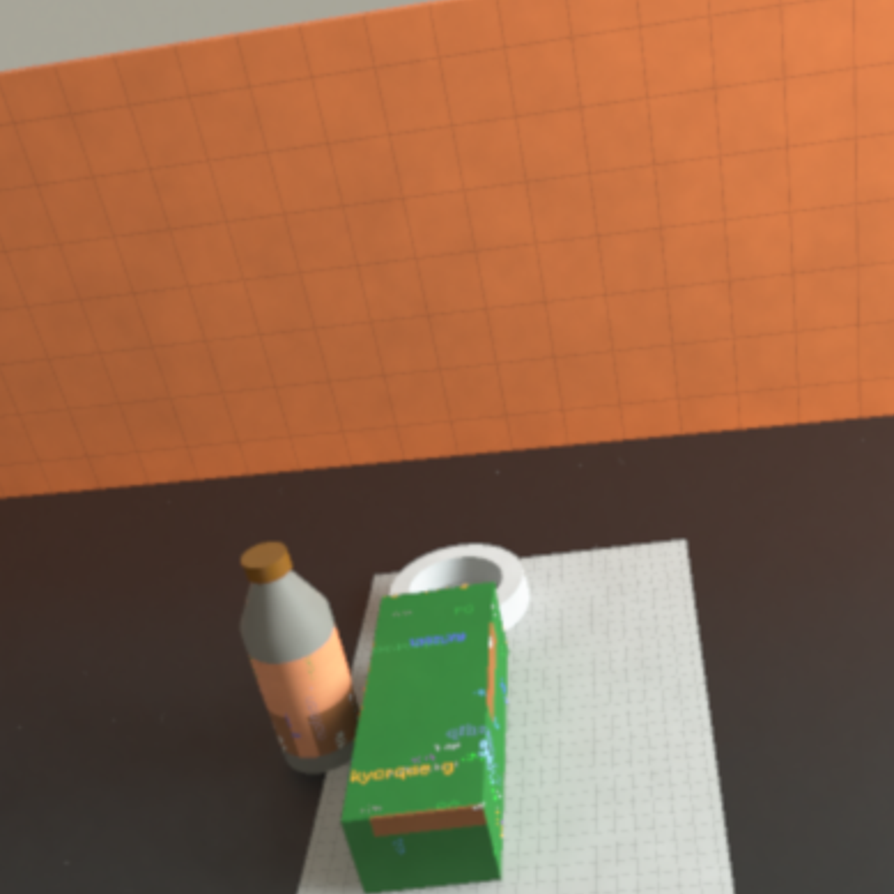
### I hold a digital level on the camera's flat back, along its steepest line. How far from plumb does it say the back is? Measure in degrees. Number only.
27

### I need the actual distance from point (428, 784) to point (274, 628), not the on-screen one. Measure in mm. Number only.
152

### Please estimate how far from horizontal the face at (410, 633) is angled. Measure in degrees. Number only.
0

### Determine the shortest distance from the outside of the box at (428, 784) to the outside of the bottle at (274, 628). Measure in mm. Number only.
16

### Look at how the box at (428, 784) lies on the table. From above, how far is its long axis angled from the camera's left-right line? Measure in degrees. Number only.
86

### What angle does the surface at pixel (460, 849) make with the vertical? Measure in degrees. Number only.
0

